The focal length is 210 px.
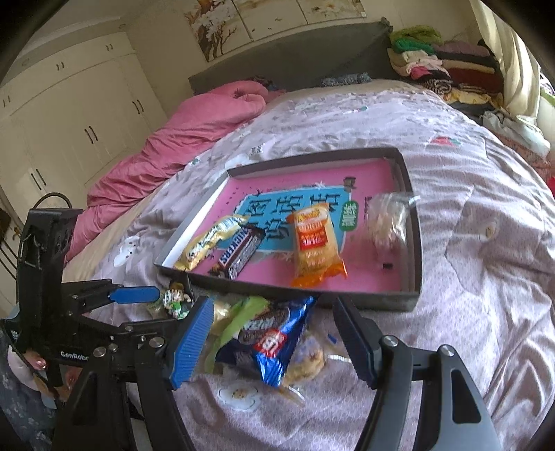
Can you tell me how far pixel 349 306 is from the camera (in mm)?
99

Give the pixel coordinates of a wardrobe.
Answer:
(69, 115)

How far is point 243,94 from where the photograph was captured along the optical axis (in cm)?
106.7

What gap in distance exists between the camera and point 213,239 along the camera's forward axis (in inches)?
10.02

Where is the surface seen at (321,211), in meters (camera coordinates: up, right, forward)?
(0.031, 0.047, 0.212)

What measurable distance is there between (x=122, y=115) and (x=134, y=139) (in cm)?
39.4

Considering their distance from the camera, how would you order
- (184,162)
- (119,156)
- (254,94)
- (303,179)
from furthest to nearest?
(119,156) → (254,94) → (184,162) → (303,179)

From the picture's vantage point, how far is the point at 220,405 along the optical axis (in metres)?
0.130

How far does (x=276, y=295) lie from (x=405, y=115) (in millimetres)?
605

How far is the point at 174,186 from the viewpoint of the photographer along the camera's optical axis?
1.740 ft

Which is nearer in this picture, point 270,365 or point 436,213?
point 270,365

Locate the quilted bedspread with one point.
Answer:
[467, 277]

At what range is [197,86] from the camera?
183.5 cm

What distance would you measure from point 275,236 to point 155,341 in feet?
0.618

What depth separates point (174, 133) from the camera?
66.8 cm

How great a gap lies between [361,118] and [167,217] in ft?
1.830

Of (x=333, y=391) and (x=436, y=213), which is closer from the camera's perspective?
(x=333, y=391)

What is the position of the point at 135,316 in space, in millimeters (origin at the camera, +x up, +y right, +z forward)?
(-97, -184, 224)

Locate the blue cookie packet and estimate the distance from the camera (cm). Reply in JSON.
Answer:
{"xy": [277, 332], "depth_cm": 12.9}

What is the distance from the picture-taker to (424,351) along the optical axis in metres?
0.066

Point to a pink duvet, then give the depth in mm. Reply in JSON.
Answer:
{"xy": [193, 131], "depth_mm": 701}
